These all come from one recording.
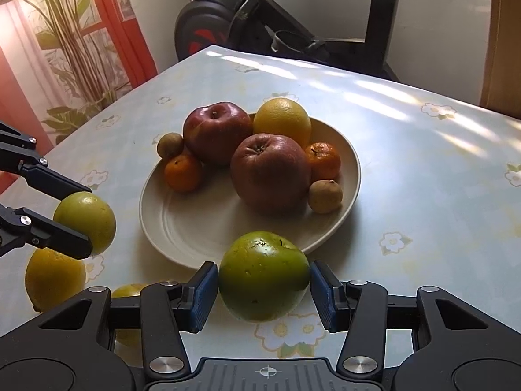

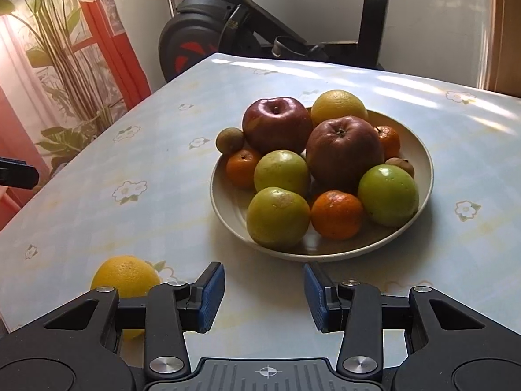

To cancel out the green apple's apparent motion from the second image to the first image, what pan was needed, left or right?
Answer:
left
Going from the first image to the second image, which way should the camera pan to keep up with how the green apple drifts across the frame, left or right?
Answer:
right
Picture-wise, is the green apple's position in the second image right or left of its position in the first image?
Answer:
right
